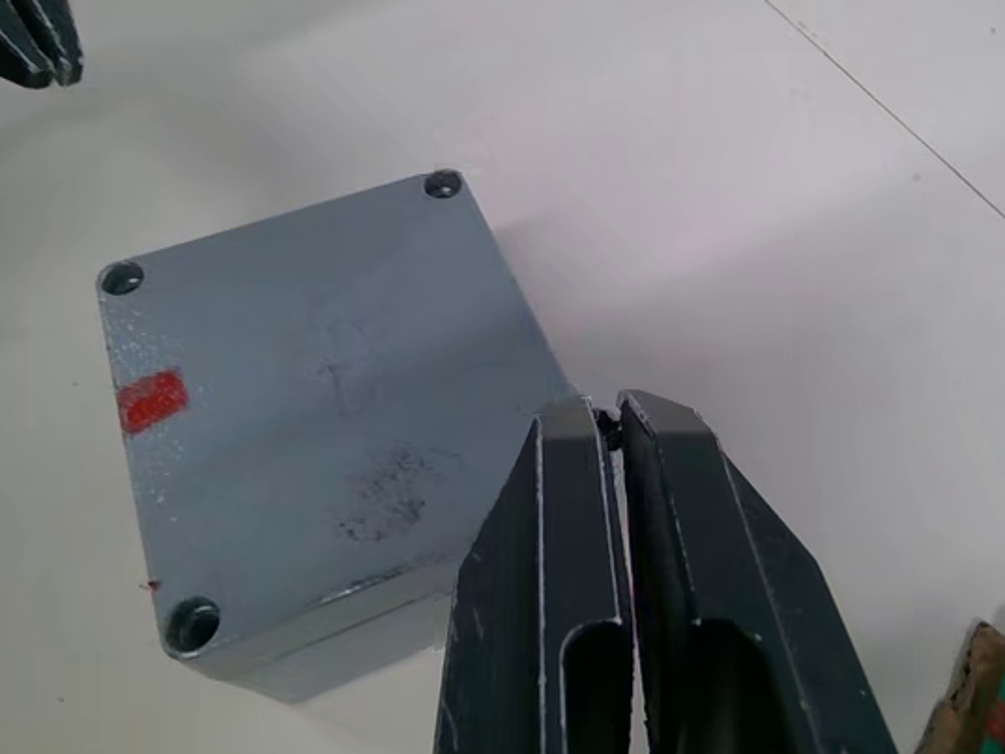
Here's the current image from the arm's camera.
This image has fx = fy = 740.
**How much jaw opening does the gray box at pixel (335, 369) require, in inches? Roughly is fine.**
About 3 in

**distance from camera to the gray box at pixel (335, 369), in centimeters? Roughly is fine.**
About 13 cm

